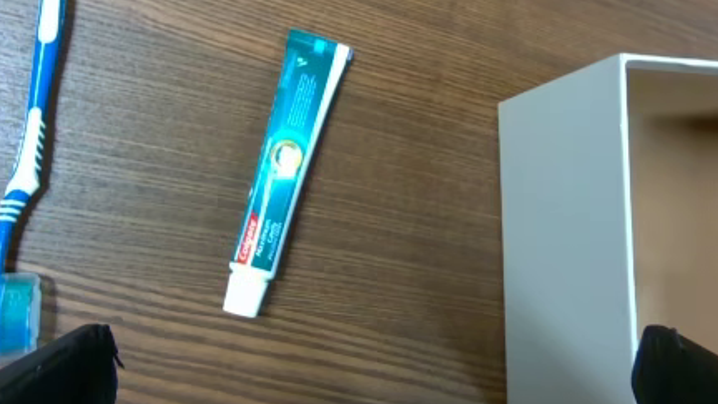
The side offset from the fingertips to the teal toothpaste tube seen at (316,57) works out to three centimetres to the left.
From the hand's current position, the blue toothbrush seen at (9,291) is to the left.
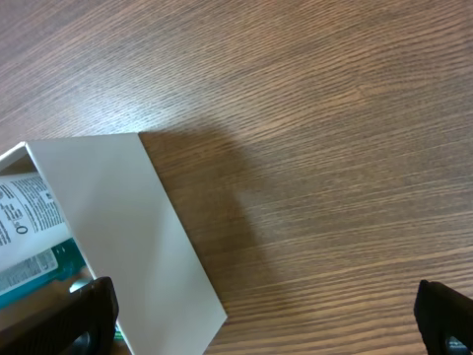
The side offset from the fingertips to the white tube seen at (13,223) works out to fifteen centimetres to the left.
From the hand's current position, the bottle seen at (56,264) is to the left.
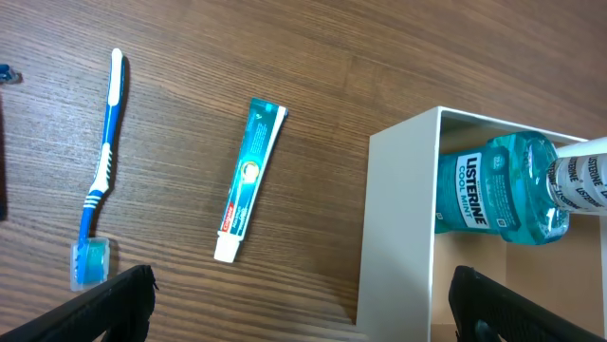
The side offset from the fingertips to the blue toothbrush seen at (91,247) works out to sixteen centimetres to the left.
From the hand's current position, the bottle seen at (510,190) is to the right.
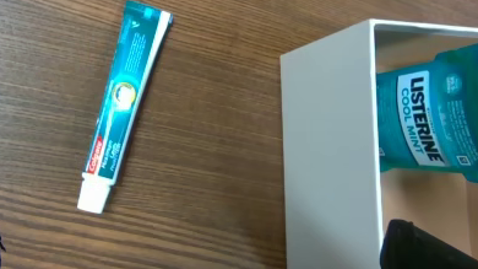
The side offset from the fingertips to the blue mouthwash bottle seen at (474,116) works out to fourteen centimetres to the right.
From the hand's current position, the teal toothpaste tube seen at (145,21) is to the left.
